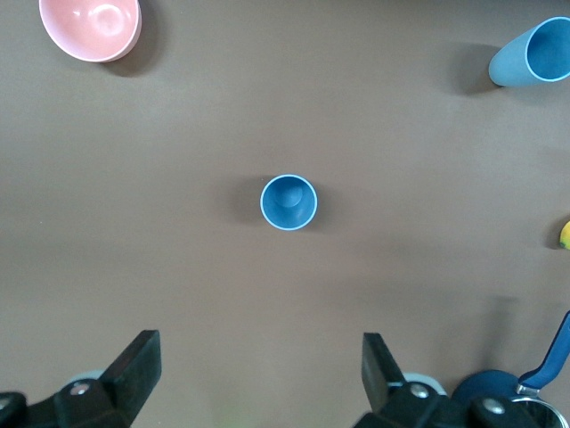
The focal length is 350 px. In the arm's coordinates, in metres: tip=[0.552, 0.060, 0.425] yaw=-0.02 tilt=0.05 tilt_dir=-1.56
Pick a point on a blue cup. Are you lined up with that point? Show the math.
Blue cup: at (288, 202)
Spot straight below the gripper: (277, 215)
Offset right in the image ≈ 0.017 m
Offset up in the image ≈ 0.011 m
Image right, in the arm's axes = (cos(yaw), sin(yaw)) = (cos(-0.02), sin(-0.02)) = (1.000, -0.020)
Image up, in the arm's axes = (-sin(yaw), cos(yaw)) = (0.020, 1.000)
Move = offset right × image right + offset up × image up = 0.017 × (1.000, -0.020) + 0.011 × (0.020, 1.000) = (0.017, 0.011) m
Target = tip + move = (0.552, 0.060) + (0.017, 0.011) = (0.569, 0.071) m
Distance to move = √(0.017² + 0.011²) = 0.02025 m
Lined up (within 0.02 m)? 0.02025 ≥ 0.02, so no
